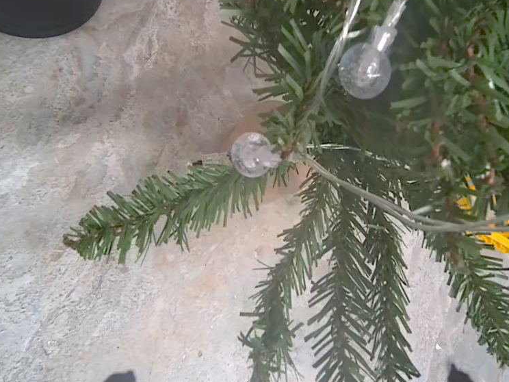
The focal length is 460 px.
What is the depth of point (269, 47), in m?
0.183
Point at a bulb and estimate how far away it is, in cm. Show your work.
Pixel: (362, 66)
Edge pixels: (340, 58), (390, 65)
Apparent size = √((390 − 340)² + (65 − 58)²) = 50 px
True size ≈ 1.8 cm
Distance from the camera = focal length × true size ÷ apparent size = 460 × 1.8 ÷ 50 = 16.6 cm
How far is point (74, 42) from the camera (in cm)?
35.6
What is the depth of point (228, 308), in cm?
35.6
